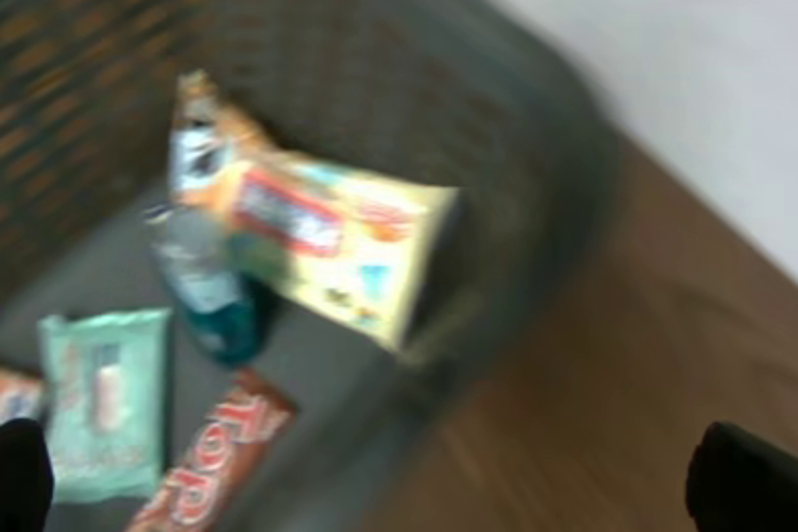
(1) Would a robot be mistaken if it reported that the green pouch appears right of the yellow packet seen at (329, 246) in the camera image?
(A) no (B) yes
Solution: B
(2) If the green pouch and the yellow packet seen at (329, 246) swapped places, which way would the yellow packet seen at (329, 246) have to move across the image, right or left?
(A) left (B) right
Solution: A
